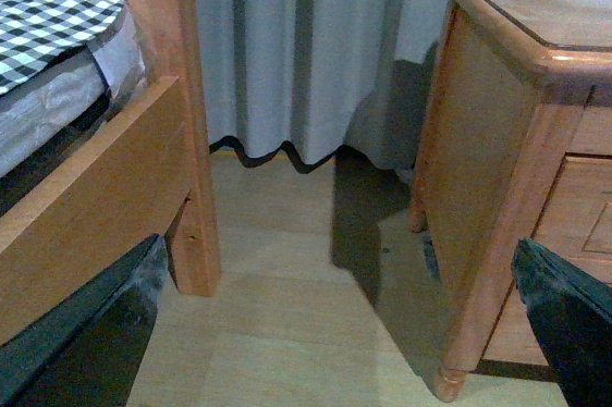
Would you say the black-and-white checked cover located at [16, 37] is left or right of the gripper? left
